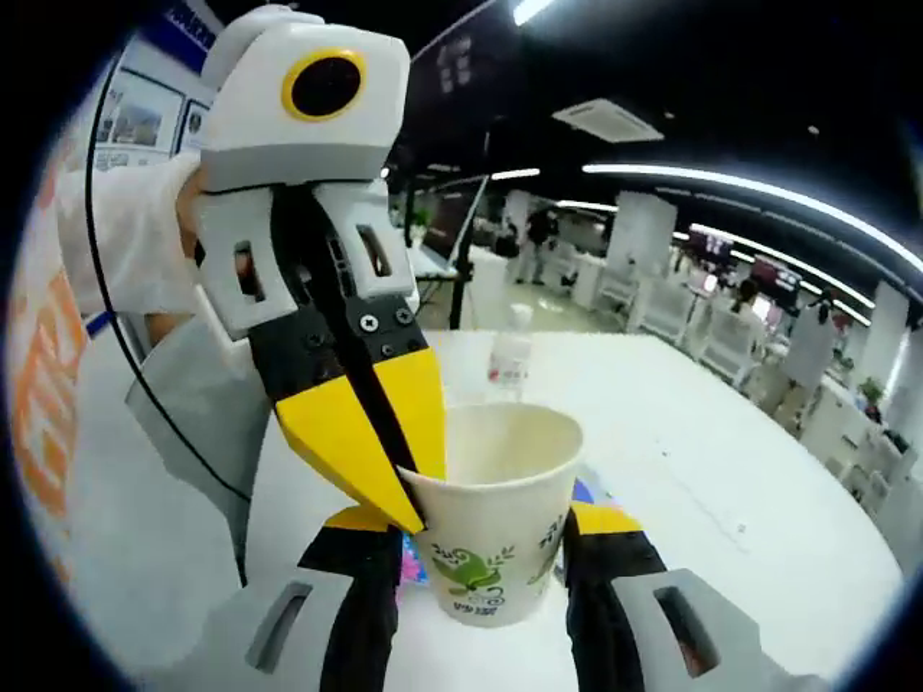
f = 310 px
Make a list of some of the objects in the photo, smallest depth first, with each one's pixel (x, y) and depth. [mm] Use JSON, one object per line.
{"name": "clear plastic bottle", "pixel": [511, 351], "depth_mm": 409}
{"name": "white chair", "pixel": [729, 343], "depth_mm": 1921}
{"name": "ceiling air conditioner", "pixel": [603, 118], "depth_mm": 2098}
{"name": "white chair", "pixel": [665, 309], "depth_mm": 2615}
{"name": "white chair", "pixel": [617, 287], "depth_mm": 3555}

